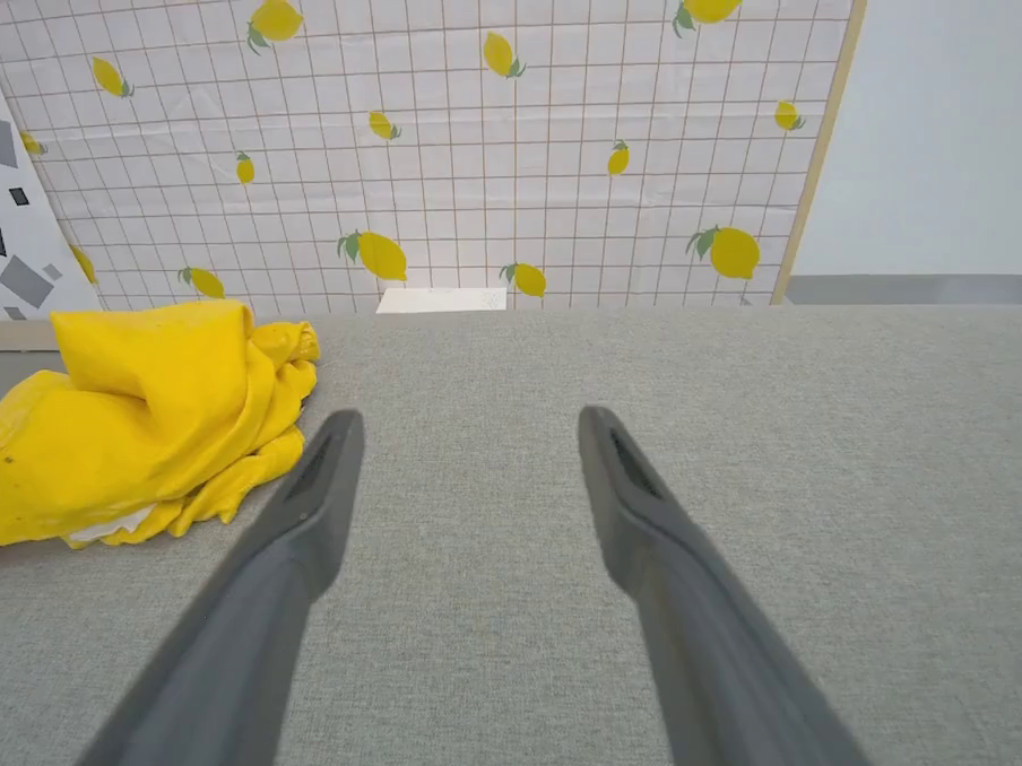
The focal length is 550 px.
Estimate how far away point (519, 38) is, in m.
0.753
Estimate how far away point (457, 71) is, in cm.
78.2
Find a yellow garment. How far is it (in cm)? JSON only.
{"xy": [159, 431], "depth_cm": 26.2}
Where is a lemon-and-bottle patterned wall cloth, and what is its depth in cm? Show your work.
Position in the image: (304, 154)
Endpoints: (34, 158), (811, 158)
Apparent size = 811 − 34 = 777 px
True size ≈ 123.8 cm
Distance from the camera = focal length × true size / apparent size = 550 × 123.8 / 777 = 87.6 cm
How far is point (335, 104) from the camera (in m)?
0.820
